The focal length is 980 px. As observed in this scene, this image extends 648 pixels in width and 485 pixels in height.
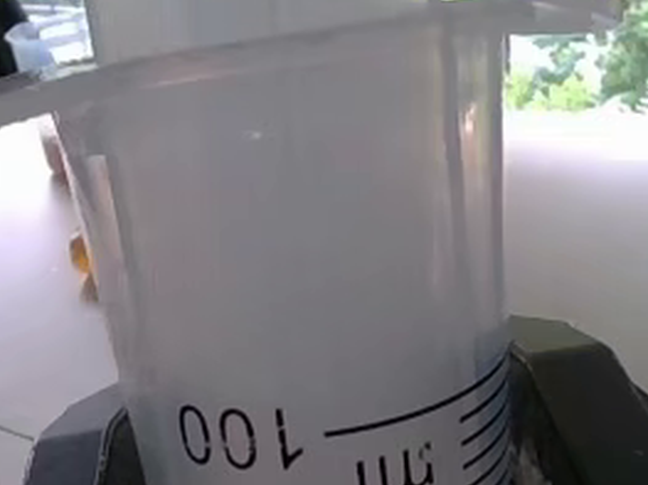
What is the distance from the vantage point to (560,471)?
0.238 feet

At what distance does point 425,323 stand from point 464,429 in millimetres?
10

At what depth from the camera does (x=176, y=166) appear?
2.84 inches

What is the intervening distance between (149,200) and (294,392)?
0.02 m

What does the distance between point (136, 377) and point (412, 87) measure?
31 millimetres

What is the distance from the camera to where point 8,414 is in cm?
38.0

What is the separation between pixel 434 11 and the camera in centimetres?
7.2

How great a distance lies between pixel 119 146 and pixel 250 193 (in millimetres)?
10

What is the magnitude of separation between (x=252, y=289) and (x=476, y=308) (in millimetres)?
19

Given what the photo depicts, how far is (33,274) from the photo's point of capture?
52.1 centimetres

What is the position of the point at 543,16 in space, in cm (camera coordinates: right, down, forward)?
(1.5, -1.6, 7.3)

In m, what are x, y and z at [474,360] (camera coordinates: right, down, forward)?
(0.012, 0.010, 0.079)

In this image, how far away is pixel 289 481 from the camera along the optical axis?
0.08 meters

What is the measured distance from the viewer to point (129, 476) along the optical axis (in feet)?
0.26

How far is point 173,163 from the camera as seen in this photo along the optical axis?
7.2 cm

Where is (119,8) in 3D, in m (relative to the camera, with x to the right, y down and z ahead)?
(-0.015, -0.018, 0.075)

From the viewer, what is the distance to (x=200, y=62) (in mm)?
70
